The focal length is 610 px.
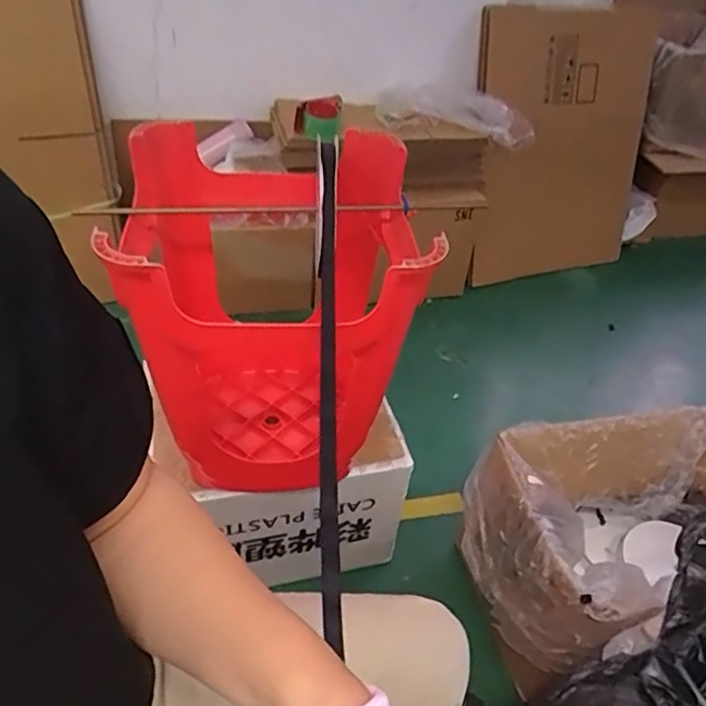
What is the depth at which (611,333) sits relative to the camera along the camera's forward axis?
190.1cm

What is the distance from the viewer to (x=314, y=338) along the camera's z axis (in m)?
1.08

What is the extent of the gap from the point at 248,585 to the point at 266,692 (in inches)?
2.29

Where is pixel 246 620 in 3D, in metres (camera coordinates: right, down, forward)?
(-0.059, 0.148, 0.338)

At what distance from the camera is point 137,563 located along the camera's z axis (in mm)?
354

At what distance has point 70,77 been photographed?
4.751 feet

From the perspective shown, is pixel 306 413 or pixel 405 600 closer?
pixel 405 600

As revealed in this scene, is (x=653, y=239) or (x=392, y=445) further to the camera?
(x=653, y=239)

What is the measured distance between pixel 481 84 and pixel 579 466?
117.5 cm

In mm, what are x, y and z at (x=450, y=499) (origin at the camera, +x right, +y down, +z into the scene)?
(215, 321, 1342)

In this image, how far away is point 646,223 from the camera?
2.19 metres

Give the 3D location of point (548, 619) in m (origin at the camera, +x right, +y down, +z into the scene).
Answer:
(0.282, 0.385, 0.883)

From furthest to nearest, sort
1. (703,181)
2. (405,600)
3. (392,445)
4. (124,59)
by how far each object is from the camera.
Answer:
(703,181)
(124,59)
(392,445)
(405,600)

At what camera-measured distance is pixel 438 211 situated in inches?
75.96

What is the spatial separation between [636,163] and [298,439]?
177.0cm

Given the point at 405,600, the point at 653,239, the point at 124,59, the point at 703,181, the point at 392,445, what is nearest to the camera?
the point at 405,600

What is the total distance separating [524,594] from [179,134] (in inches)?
33.70

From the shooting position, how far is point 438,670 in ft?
2.03

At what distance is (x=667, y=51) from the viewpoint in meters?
1.80

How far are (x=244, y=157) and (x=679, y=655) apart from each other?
1412mm

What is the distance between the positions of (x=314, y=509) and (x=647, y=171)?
1.78 metres

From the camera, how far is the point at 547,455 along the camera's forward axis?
3.507ft
